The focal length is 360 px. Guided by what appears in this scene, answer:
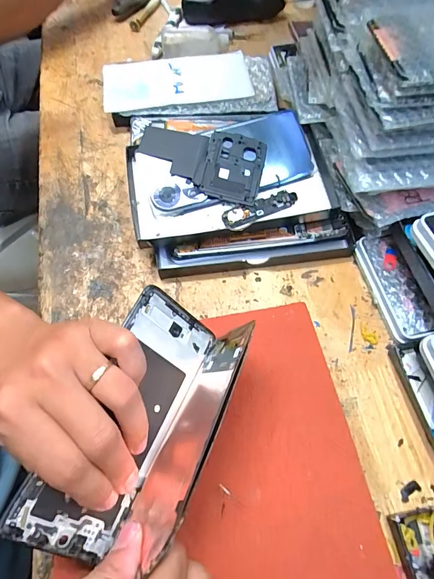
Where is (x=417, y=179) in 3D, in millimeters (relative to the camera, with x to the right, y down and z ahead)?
(150, -82, 267)

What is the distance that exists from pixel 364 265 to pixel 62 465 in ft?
0.855

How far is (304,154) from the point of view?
1.082 feet

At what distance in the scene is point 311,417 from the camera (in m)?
0.258

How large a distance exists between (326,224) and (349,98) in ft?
0.325

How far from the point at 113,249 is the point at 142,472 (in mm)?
190

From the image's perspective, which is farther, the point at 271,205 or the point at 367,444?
the point at 271,205

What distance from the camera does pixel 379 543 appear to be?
0.720 feet

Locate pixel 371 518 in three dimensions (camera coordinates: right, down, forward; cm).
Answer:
(9.8, 14.5, 22.7)

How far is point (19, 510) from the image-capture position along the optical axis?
0.187 meters

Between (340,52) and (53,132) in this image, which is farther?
(53,132)

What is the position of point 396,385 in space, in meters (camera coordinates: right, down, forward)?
(0.134, 0.072, 0.268)

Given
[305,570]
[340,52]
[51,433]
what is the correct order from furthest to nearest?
[340,52]
[305,570]
[51,433]

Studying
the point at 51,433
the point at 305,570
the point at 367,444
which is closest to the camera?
the point at 51,433

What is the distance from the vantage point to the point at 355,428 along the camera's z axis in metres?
0.255

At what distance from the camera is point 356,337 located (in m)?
0.286

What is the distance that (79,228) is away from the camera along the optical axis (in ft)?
1.126

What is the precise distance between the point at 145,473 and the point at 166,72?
0.398 m

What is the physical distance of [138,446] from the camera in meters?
0.220

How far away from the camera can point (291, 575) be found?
0.212 m

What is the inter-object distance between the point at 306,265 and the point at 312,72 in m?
0.181

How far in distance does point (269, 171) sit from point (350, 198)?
7.7 centimetres

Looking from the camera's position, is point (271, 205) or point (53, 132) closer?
point (271, 205)
